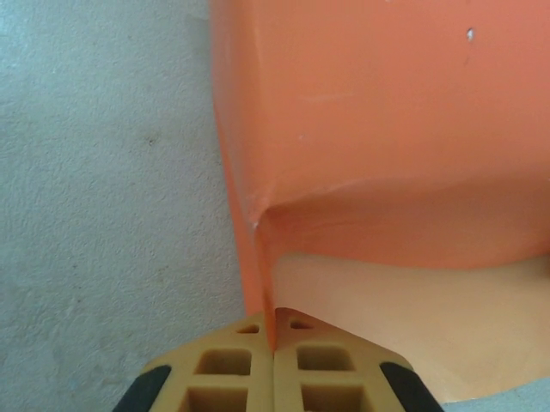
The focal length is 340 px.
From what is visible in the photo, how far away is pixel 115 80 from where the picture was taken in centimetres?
12.2

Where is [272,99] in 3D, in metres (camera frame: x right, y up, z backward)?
(0.001, 0.040, -0.128)

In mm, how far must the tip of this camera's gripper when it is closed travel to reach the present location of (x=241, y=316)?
22

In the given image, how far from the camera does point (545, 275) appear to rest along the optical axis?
0.435 feet

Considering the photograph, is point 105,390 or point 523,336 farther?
point 523,336

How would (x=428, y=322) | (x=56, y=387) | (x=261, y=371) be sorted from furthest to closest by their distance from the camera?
(x=428, y=322) > (x=56, y=387) > (x=261, y=371)

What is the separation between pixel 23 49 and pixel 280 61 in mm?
93

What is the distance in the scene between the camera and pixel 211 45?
0.131m

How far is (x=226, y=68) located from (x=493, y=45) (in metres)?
0.127

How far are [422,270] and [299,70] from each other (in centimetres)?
9.2

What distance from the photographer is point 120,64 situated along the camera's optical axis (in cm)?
12.3

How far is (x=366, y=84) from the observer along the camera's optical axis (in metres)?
0.139

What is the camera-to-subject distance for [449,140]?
0.451 feet

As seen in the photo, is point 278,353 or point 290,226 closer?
point 278,353

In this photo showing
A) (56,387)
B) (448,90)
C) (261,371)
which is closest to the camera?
(261,371)

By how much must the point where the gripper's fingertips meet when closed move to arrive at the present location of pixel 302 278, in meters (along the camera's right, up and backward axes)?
(0.010, 0.008, -0.023)

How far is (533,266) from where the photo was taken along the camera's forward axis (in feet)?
0.436

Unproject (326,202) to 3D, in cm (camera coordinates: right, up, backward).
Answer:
(2.0, 0.1, -11.9)

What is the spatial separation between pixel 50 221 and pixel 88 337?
1.56 inches

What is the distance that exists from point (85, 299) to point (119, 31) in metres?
0.098

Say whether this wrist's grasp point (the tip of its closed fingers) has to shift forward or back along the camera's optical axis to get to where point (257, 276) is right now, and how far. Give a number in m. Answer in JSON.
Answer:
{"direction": "forward", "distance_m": 0.021}

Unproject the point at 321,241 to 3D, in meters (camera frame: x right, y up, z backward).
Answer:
(0.018, -0.014, -0.121)

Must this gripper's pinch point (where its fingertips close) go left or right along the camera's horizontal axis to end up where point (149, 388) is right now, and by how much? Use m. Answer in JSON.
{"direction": "left", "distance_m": 0.022}

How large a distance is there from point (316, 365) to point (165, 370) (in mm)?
32

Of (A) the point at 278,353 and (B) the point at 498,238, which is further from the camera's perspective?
(B) the point at 498,238

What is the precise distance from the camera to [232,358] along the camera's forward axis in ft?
0.236

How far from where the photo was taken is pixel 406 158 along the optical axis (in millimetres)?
129
